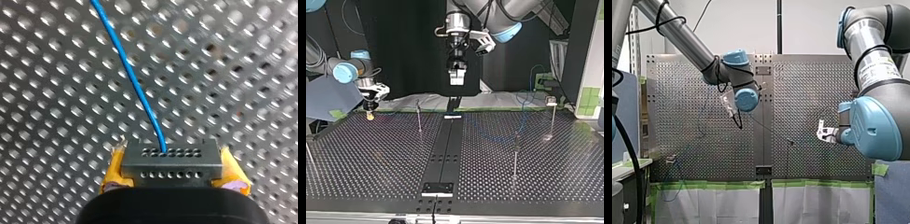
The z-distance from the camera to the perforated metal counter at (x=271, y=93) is 21.9 centimetres.
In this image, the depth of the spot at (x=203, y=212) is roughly 7.5 centimetres.
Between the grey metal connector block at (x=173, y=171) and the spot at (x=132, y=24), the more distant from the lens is the spot at (x=132, y=24).
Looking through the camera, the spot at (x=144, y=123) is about 25.2 centimetres away.
